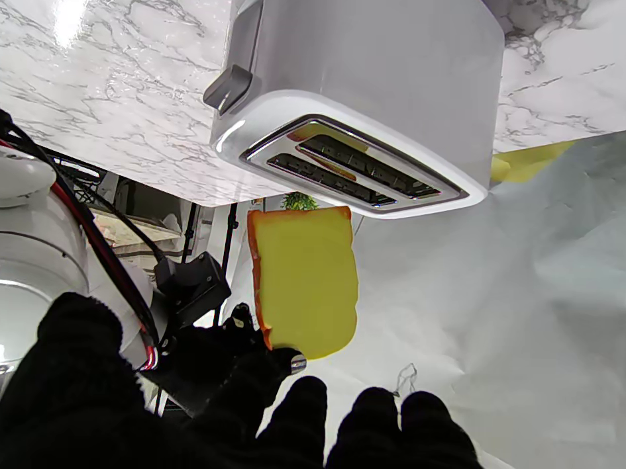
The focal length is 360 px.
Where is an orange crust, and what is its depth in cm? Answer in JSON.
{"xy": [343, 210], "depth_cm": 34.9}
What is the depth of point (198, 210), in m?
1.686
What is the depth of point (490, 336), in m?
0.758
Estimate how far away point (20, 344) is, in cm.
17.0
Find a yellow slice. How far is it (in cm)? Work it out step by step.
Position in the image: (299, 239)
Opposite edges: (297, 210), (313, 359)
Apparent span = √((313 - 297)² + (359 - 210)²) = 150 px
Real span ≈ 13.3 cm
Depth = focal length · real span / apparent span = 360 · 13.3 / 150 = 31.9 cm
